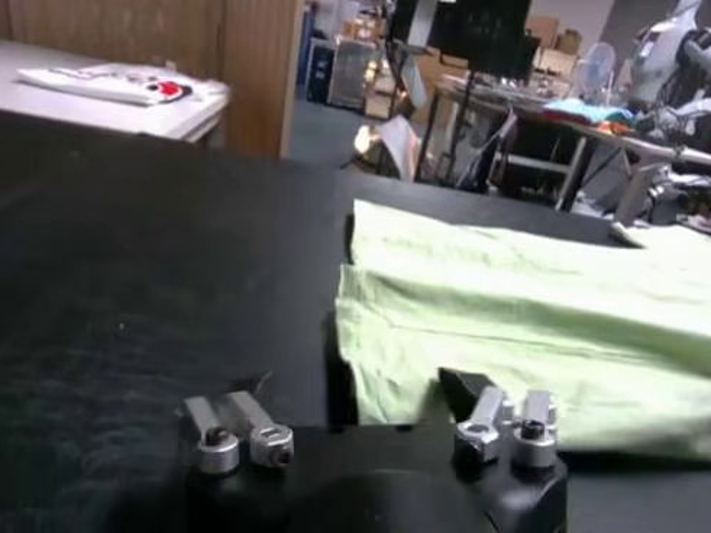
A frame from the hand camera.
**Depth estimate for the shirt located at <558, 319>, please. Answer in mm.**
Depth: 316 millimetres.

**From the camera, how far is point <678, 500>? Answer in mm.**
About 209 millimetres from the camera.

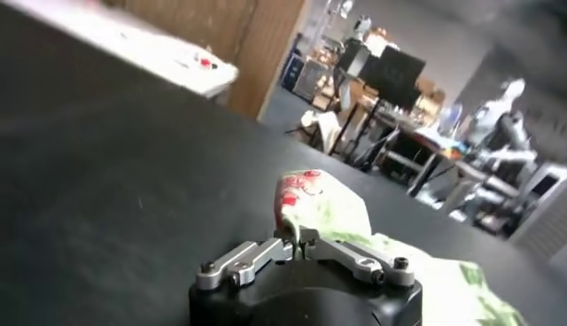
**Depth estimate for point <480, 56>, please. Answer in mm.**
Depth: 6614 millimetres.

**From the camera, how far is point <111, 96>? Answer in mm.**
About 394 millimetres from the camera.

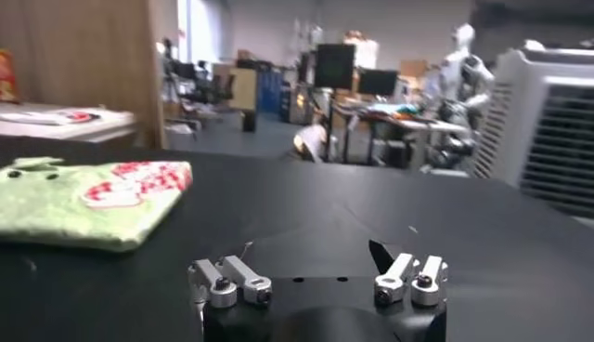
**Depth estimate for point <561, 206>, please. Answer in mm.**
Depth: 1082 millimetres.

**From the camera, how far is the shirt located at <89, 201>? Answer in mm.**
About 368 millimetres from the camera.

